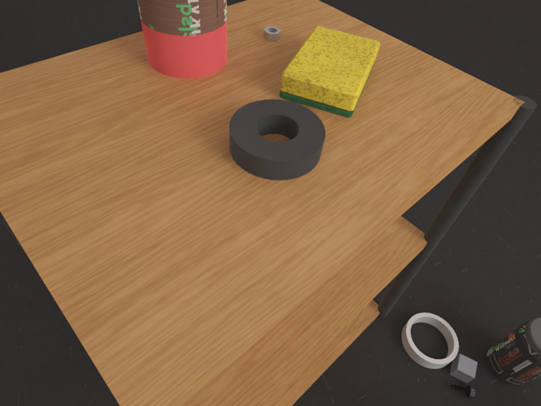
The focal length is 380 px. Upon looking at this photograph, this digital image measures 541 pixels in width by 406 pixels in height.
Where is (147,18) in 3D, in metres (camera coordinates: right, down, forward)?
(-0.102, -0.153, 0.319)

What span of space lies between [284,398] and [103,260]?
1.574 ft

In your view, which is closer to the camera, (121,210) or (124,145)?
(121,210)

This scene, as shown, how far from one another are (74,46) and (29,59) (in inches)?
5.64

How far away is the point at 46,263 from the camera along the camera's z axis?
21.9cm

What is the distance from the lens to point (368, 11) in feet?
5.28

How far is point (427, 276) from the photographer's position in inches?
30.90

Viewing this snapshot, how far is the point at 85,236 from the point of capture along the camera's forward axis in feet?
0.76

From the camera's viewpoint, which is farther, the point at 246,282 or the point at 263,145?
the point at 263,145

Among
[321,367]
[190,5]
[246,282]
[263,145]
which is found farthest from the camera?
[321,367]

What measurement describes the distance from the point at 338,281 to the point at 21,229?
35.5cm

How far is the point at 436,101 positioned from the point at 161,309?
0.30 m

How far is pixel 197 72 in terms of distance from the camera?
349 millimetres

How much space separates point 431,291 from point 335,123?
0.57 m

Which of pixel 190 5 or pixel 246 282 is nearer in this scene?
pixel 246 282

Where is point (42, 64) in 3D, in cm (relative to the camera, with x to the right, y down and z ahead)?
(-20.6, -12.5, 34.7)

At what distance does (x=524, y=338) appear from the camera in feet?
1.94

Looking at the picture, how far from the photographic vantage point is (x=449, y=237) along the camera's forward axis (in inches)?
33.70

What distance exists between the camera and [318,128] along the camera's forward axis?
0.29 m

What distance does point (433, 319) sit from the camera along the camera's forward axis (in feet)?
2.31

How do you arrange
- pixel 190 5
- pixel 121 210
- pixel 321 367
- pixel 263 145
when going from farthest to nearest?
pixel 321 367 > pixel 190 5 > pixel 263 145 > pixel 121 210

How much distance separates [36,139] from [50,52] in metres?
1.15

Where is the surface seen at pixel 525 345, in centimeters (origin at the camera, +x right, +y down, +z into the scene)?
(39.0, 21.7, 58.7)
